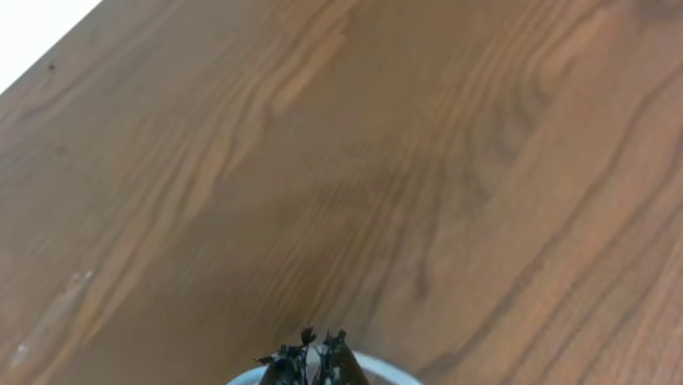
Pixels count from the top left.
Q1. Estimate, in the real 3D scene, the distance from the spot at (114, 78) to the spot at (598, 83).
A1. 437 millimetres

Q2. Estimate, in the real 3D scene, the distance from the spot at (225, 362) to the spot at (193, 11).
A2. 394 millimetres

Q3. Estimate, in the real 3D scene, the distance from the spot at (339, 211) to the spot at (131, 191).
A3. 183 millimetres

